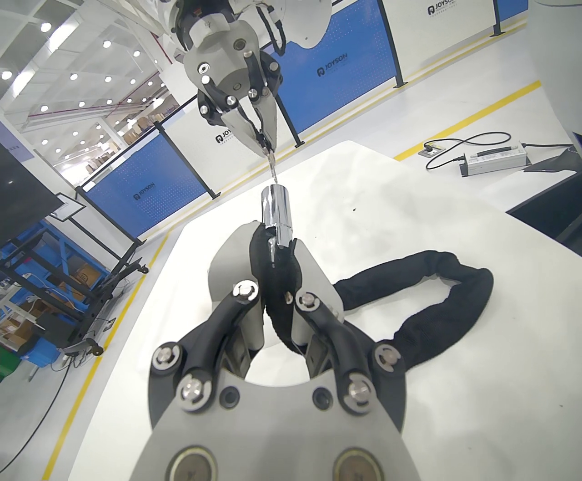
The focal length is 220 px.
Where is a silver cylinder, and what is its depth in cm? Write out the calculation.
Pixel: (277, 212)
Edges: (262, 217), (290, 214)
Size in pixels = √((290 − 262)² + (217 − 214)²) = 28 px
Actual size ≈ 1.7 cm
Depth = focal length × actual size / size in pixels = 220 × 1.7 / 28 = 13.4 cm
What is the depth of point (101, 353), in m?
1.691
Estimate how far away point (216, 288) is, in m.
0.098
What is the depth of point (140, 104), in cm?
456.1
